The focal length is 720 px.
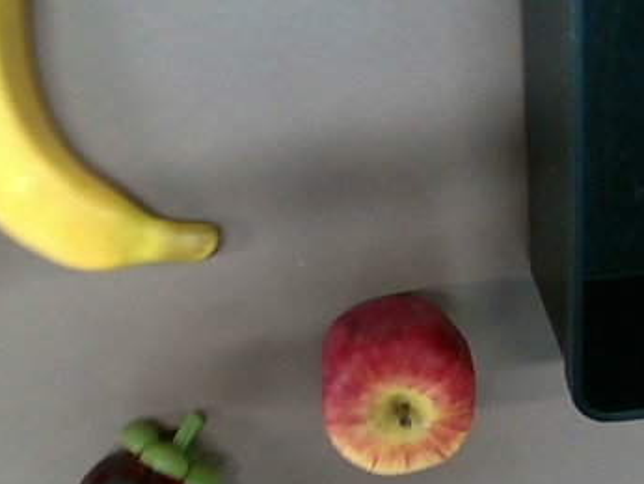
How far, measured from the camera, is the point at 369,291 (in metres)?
0.33

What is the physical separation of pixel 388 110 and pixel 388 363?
0.343 feet

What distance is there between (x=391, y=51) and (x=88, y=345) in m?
0.19

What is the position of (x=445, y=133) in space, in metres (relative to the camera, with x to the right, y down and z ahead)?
(0.052, -0.045, 0.305)

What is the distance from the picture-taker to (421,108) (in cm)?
30.2

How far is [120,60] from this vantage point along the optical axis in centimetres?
30.1

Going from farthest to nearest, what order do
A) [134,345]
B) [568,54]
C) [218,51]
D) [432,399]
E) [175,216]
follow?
1. [134,345]
2. [175,216]
3. [218,51]
4. [432,399]
5. [568,54]

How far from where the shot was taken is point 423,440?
0.28 m

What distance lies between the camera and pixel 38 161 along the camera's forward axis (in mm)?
283

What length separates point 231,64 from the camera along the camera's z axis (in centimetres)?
29.9

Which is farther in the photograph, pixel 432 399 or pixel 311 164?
pixel 311 164

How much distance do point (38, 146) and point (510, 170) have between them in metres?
0.19

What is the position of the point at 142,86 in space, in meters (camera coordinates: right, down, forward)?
(-0.072, -0.062, 0.304)

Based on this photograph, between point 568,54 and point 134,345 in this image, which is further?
point 134,345

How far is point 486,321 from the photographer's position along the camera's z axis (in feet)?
1.08

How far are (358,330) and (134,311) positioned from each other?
111mm

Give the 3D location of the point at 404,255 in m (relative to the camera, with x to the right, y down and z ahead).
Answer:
(0.037, 0.007, 0.322)

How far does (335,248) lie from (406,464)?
0.10 meters

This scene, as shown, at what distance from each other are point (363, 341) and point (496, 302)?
8.0cm

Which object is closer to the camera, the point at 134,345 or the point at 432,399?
the point at 432,399

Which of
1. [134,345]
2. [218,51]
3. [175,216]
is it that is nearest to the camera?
[218,51]

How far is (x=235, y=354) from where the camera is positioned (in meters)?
0.34

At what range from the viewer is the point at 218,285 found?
1.080 ft
